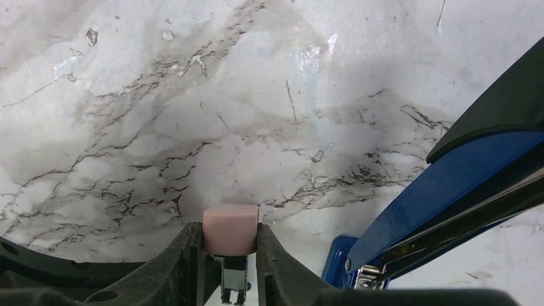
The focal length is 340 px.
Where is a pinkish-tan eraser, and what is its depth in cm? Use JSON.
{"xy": [230, 220], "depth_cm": 12.8}
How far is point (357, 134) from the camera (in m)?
0.182
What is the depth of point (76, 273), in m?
0.147
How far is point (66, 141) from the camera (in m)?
0.197
